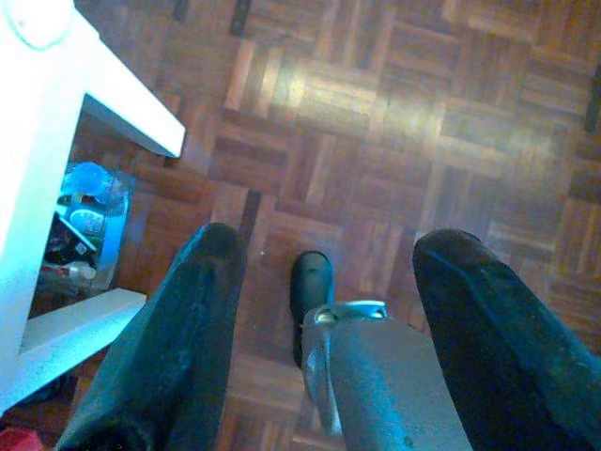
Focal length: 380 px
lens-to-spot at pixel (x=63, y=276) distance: 63.4 centimeters
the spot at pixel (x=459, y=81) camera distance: 69.6 centimeters
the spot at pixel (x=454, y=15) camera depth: 69.4 centimeters
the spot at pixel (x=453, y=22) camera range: 69.4 centimeters
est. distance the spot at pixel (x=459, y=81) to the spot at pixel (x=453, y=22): 11.0 centimeters
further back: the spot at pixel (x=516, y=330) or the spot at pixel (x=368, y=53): the spot at pixel (x=368, y=53)
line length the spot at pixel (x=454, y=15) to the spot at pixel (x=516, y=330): 79.1 centimeters
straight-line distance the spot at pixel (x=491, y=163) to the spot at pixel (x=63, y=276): 78.4 centimeters
